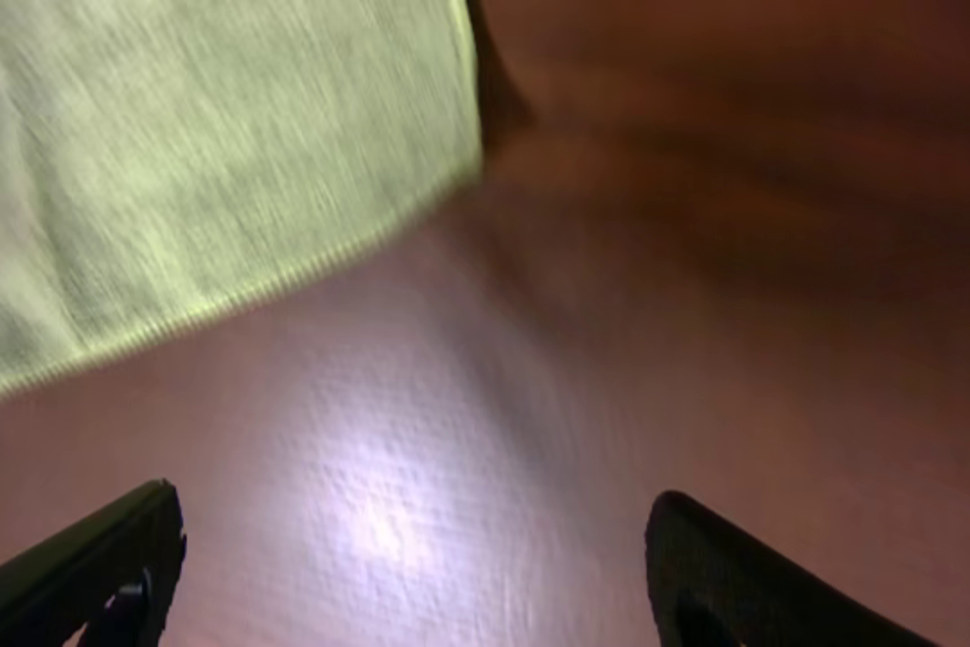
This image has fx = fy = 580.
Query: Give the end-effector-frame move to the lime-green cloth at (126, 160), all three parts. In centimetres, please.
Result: About 9 centimeters left, 4 centimeters up and 12 centimeters forward.
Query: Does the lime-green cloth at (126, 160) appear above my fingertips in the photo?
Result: Yes.
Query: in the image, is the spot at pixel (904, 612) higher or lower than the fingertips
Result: In the image, the spot at pixel (904, 612) appears lower than the fingertips.
